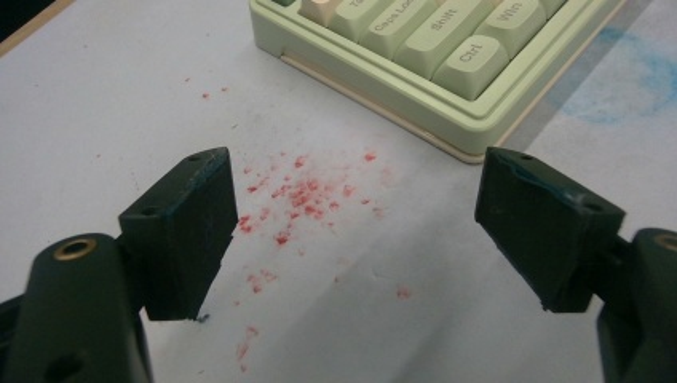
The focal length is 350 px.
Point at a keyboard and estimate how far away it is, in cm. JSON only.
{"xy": [449, 64], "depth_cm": 12.2}
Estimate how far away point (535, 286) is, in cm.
8.3
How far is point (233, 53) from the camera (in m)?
0.209
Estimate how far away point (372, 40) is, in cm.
13.9
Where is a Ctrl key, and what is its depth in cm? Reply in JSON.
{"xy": [478, 59], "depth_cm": 11.9}
